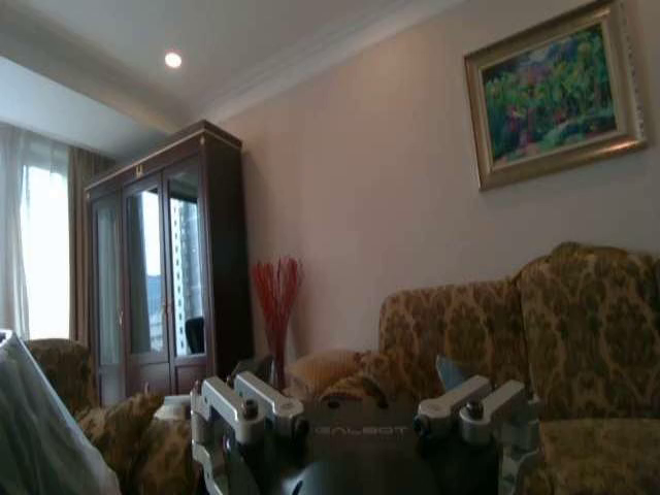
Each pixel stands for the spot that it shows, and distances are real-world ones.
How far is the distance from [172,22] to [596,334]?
2.814m

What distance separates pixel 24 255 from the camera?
9.170 feet

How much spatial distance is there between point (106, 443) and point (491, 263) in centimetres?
192.0

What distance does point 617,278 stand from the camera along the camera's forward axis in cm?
148.1

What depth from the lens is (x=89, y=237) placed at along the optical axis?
120.35 inches

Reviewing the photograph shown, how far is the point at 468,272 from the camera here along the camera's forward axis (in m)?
2.009

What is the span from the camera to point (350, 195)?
2383mm

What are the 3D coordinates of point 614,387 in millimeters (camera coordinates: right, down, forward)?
(1182, 424, 1396)

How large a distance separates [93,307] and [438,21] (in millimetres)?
3363

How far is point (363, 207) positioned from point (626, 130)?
146.3 cm

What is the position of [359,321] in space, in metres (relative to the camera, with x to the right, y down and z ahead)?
(0.178, 0.349, 2.293)

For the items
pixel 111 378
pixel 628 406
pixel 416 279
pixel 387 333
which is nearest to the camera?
pixel 628 406

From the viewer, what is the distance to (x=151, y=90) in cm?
289.3

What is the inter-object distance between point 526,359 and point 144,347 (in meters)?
2.672

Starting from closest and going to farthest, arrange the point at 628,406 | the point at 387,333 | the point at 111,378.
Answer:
the point at 628,406 < the point at 387,333 < the point at 111,378

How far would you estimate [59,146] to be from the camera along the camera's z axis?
3124 mm

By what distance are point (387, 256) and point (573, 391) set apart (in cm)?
113.5

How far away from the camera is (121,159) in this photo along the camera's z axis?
340.6 centimetres

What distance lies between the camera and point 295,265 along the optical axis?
98.10 inches

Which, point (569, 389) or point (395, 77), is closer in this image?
point (569, 389)

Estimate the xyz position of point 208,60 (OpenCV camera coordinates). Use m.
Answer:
(-0.993, -1.152, 2.653)

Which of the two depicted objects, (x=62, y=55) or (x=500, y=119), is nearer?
(x=500, y=119)

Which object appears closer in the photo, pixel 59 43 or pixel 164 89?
pixel 59 43
